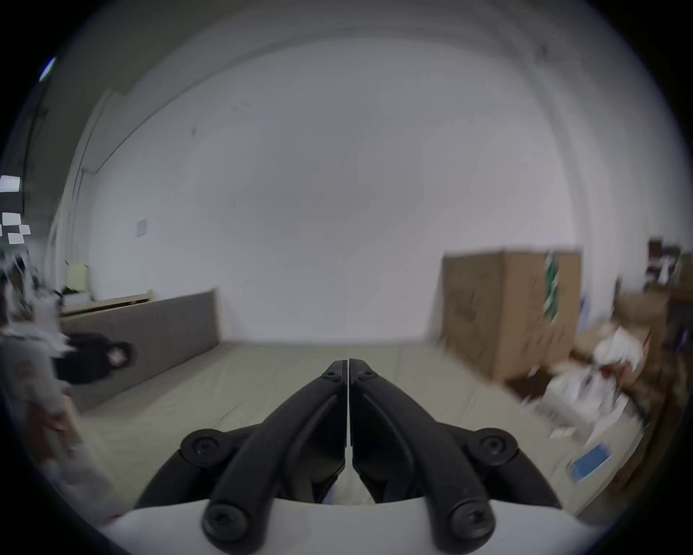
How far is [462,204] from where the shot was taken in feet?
3.648

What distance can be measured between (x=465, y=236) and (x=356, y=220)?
693 millimetres

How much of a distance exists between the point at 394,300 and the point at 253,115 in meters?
1.757

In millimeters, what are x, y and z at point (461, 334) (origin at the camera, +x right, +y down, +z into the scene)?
(574, 281, 892)

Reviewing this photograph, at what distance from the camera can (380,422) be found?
0.206 ft

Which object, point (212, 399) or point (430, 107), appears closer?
point (212, 399)

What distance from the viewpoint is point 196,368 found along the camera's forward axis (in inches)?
31.47

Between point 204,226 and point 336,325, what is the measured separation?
1213 mm

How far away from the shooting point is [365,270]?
3.942ft

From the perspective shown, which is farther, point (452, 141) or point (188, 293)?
point (188, 293)

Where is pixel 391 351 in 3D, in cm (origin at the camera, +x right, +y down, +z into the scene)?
(24.4, 40.0, 104.9)

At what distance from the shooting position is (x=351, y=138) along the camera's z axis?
1.141m

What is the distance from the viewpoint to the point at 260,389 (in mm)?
693

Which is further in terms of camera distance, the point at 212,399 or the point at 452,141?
the point at 452,141

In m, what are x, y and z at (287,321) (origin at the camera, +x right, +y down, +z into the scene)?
(-0.376, 0.275, 1.257)

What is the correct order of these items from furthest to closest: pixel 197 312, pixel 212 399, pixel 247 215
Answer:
pixel 247 215
pixel 197 312
pixel 212 399

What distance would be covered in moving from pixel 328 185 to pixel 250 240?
24.43 inches

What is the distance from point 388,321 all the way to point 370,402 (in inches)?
46.52

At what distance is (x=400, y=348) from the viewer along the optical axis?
108.5cm

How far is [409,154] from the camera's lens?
1116 millimetres

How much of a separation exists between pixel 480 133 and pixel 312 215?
1.370 meters

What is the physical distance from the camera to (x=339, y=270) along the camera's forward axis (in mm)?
1214

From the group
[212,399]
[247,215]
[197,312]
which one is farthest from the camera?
[247,215]
